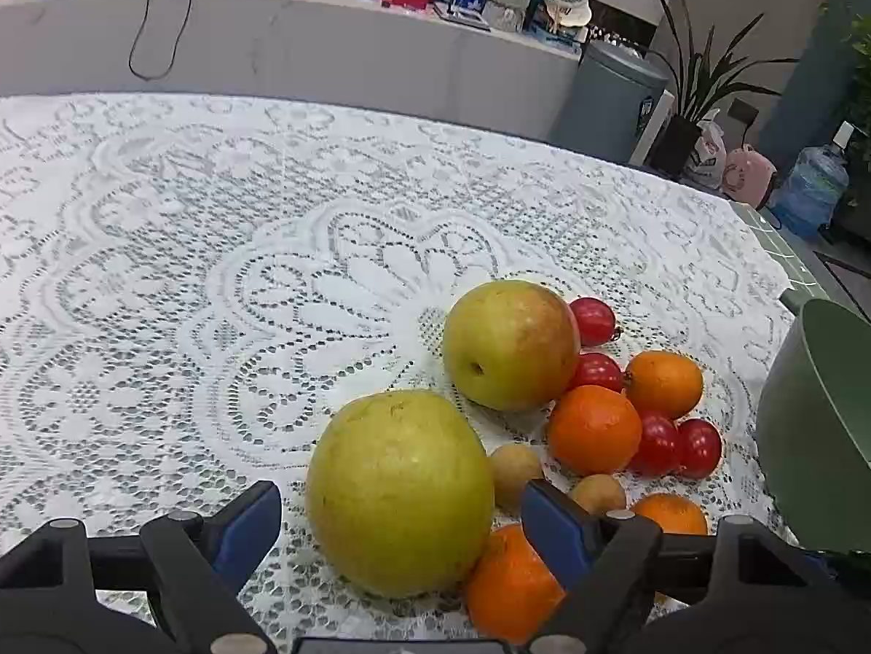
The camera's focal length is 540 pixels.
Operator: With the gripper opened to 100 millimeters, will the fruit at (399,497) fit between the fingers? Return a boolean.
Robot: True
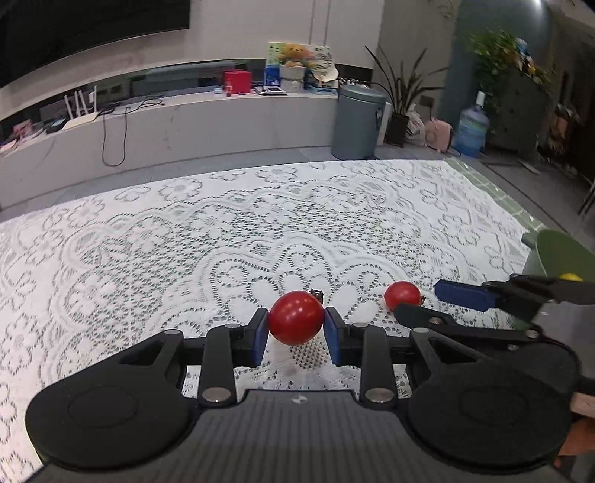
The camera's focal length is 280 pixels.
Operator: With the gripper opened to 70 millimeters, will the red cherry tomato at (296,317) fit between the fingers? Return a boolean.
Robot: True
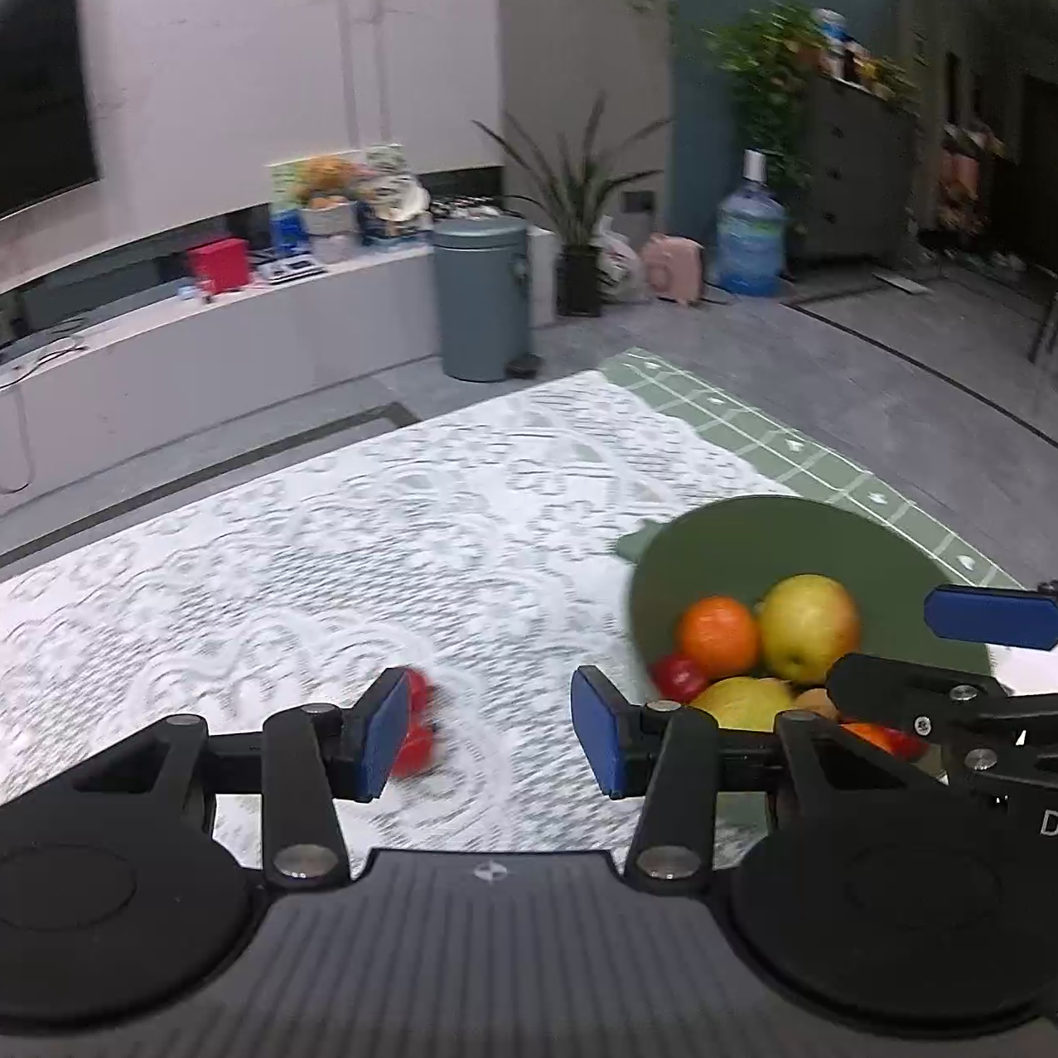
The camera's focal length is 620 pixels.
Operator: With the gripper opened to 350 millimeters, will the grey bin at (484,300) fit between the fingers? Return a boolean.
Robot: True
